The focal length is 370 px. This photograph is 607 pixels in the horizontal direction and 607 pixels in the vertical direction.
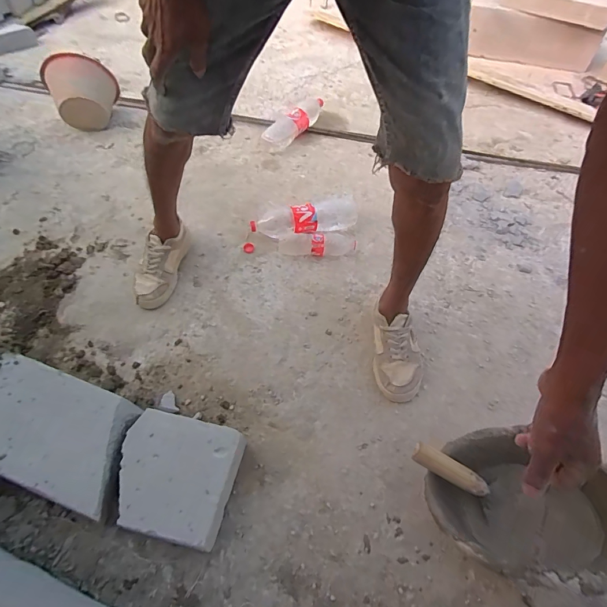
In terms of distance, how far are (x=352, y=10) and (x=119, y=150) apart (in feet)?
3.98

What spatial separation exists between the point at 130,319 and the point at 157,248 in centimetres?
19.8

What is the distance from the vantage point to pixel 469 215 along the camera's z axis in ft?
3.98

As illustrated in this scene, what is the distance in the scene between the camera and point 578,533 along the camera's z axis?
576 millimetres

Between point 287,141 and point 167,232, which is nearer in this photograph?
point 167,232

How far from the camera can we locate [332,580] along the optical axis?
0.65 meters

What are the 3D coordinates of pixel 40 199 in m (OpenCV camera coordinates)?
(-0.868, -0.342, 1.220)

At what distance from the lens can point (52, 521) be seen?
69.1 centimetres

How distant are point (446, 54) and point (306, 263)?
0.68 metres

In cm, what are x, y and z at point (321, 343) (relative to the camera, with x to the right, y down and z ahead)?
(4.6, 10.1, 93.3)

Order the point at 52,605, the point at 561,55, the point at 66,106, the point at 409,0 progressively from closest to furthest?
the point at 409,0, the point at 52,605, the point at 66,106, the point at 561,55

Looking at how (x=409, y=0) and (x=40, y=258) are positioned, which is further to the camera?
(x=40, y=258)

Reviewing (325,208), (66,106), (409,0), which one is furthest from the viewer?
(66,106)

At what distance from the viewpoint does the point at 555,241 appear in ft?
3.74

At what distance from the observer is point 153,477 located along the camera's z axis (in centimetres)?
67.3

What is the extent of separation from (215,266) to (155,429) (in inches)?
19.88

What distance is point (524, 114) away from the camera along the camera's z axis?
59.74 inches

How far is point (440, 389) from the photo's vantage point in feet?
2.80

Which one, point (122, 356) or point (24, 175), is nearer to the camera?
point (122, 356)

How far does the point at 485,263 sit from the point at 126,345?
101.3 cm

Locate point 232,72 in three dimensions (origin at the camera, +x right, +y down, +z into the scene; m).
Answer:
(-0.112, -0.362, 0.581)

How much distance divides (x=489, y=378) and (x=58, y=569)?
94.2 cm

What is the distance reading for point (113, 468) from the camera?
692mm
